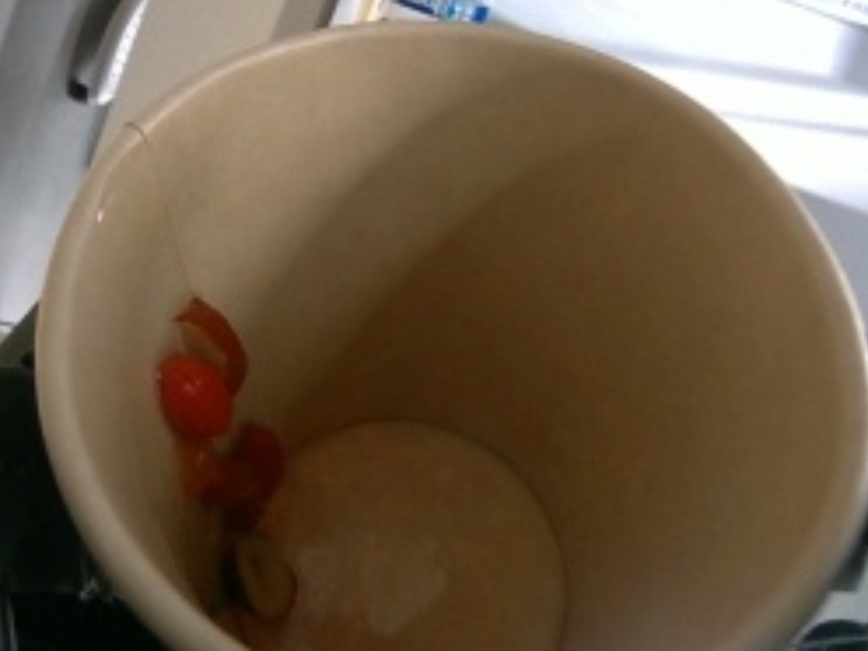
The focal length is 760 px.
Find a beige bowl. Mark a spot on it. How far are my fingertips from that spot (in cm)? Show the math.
Where the fingertips would meet: pixel (400, 289), depth: about 11.2 cm
Beige bowl: pixel (509, 260), depth: about 12.6 cm
Ahead = object depth - fingertip depth = 12.6 - 11.2 = 1.4 cm
Right of the fingertips: about 1.9 cm
Down from the fingertips: about -0.4 cm
Straight-line distance = sqrt(ahead^2 + right^2 + down^2) = sqrt(1.4^2 + 1.9^2 + (-0.4)^2) = 2.4 cm
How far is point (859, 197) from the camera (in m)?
1.964
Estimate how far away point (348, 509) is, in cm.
14.4
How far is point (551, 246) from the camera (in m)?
0.117
